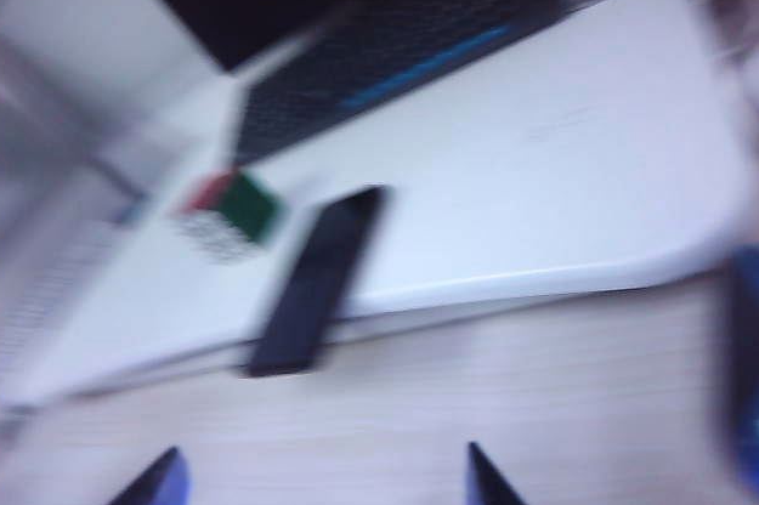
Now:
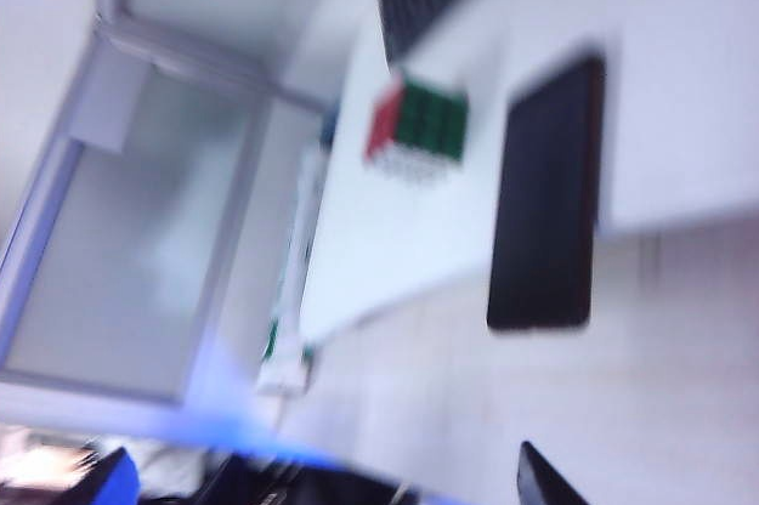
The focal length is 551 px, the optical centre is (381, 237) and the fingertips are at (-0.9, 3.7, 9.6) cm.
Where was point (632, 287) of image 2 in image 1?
[371, 368]
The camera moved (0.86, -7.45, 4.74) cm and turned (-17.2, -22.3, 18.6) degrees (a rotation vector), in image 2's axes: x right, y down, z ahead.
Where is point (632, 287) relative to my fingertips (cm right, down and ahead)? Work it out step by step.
Same point in image 1: (371, 368)
Lens distortion: small
With the camera's turn undone = (371, 368) rotated by (17.2, 22.3, -18.6) degrees = (609, 164)
Shift in y = 164 - 287 = -123 px
Pixels from centre = 164 - 237 = -73 px
Depth = (focal length · move down - pixels from centre · move ahead) / shift = (551 · (-7.45) - (-73) · 4.74) / (-123) = (-4104.95 - (-346.02)) / (-123) = -3758.93 / (-123) = 30.6 cm
Right of the camera = (x - centre x) · depth / focal length = (632 - 381) · 30.6 / 551 = 13.9 cm
Down from the camera = (y - centre y) · depth / focal length = (287 - 237) · 30.6 / 551 = 2.8 cm
Offset = (right, down, depth) - fingertips = (13.9, 2.8, 30.6) - (-0.9, 3.7, 9.6) = (14.8, -0.9, 21.0) cm
Is that point where the fingertips would close? no
